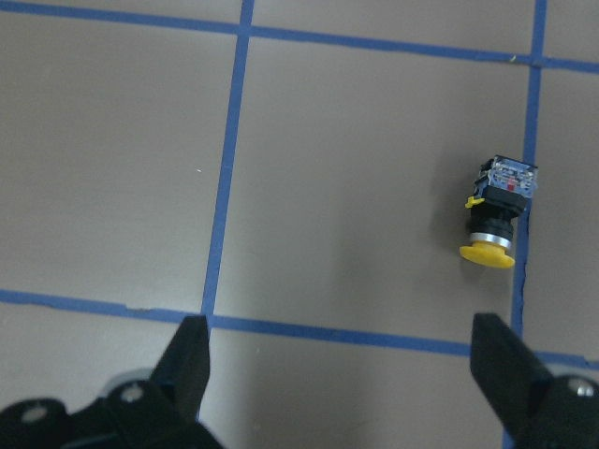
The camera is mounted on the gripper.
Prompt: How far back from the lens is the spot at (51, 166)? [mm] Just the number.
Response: 350

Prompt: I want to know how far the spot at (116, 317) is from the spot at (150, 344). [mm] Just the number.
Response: 34

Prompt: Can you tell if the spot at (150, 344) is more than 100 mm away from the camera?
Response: yes

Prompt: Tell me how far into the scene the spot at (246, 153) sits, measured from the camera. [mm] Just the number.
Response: 351

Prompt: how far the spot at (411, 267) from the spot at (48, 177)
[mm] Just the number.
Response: 297

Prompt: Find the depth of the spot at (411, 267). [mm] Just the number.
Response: 343

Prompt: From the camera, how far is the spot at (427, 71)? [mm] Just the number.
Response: 359

